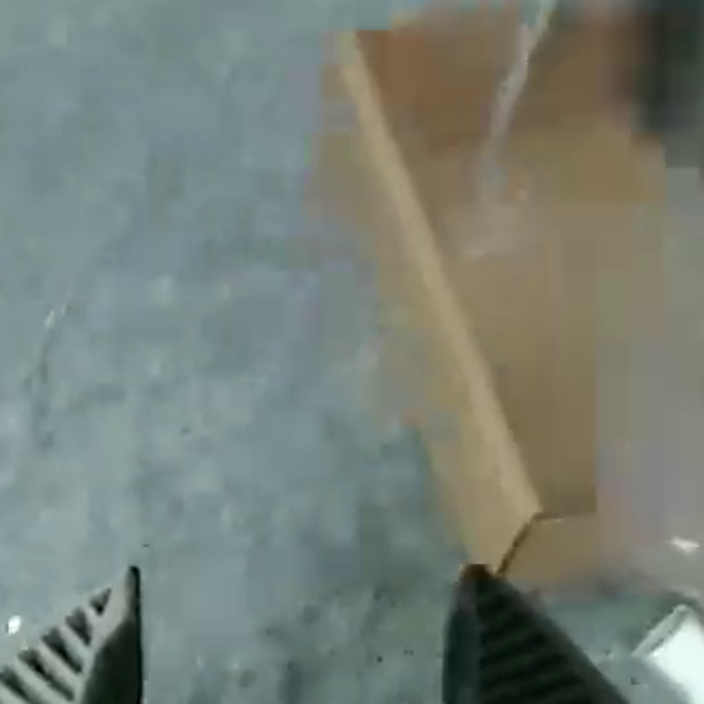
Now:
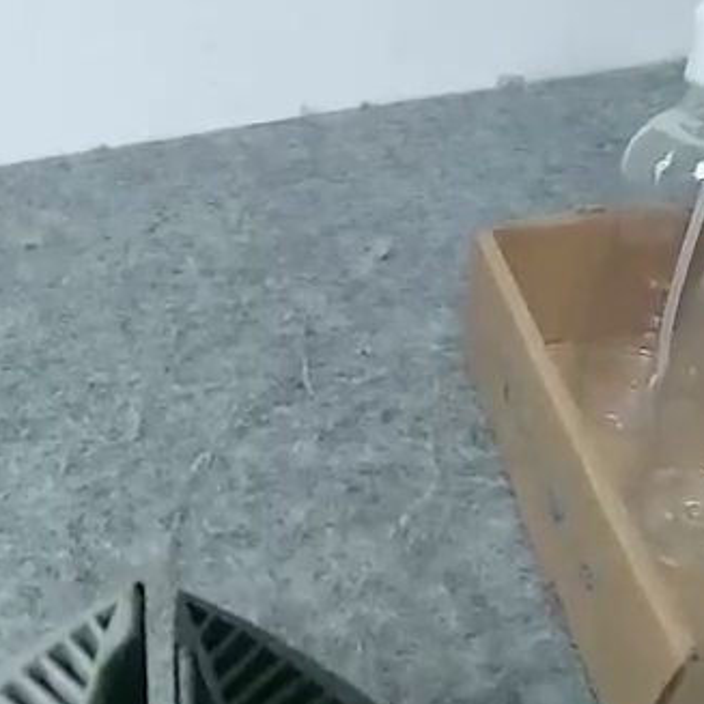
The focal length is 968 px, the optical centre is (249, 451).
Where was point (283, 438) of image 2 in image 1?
[137, 279]
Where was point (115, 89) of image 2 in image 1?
out of view
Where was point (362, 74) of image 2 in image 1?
out of view
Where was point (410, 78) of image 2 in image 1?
out of view
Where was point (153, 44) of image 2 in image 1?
out of view
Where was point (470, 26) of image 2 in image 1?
out of view
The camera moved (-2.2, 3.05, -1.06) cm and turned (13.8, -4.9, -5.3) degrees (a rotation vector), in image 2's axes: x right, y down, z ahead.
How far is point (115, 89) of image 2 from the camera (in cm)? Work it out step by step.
In image 1: out of view, so can't triangulate
Estimated depth ~ 54.1 cm
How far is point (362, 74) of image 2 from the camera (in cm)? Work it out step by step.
In image 1: out of view, so can't triangulate
Estimated depth ~ 55.5 cm
